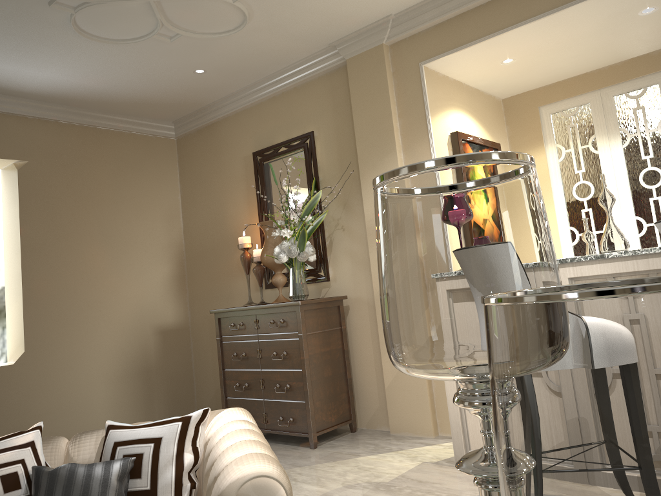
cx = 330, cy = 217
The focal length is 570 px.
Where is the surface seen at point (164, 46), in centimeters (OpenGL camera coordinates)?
(-98, 101, -338)

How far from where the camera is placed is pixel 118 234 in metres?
4.30

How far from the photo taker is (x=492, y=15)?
9.84 ft

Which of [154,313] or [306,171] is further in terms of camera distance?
[154,313]

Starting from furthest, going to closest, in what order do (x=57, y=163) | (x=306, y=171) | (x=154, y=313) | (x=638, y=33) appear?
(x=154, y=313) > (x=57, y=163) > (x=306, y=171) > (x=638, y=33)

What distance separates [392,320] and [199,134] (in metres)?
4.10

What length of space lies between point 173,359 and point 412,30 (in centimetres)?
301

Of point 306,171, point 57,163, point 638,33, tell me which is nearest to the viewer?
point 638,33

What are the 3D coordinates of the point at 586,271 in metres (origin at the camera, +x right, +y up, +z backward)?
(1.00, -0.21, -2.24)

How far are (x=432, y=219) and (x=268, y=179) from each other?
3.41 meters

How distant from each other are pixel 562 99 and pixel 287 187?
6.37 feet

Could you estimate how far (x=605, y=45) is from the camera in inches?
130

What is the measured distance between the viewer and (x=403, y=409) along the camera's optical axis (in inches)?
127

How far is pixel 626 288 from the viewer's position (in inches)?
18.7

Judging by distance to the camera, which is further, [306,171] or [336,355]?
[306,171]

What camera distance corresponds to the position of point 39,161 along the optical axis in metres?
3.95

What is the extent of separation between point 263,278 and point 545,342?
3.38 meters

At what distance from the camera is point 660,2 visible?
2.82 metres

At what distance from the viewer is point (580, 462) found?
0.48m

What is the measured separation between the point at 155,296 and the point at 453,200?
13.4 feet

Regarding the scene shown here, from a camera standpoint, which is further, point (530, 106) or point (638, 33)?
point (530, 106)

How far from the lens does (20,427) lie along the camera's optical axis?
11.8 ft

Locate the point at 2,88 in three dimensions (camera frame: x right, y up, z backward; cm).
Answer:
(-213, 84, -371)
